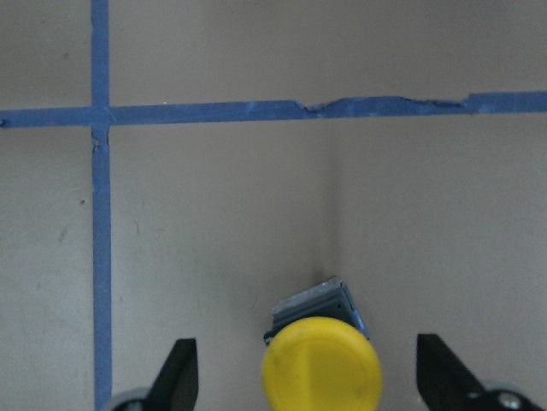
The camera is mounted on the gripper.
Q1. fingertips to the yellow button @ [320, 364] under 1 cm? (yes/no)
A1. No

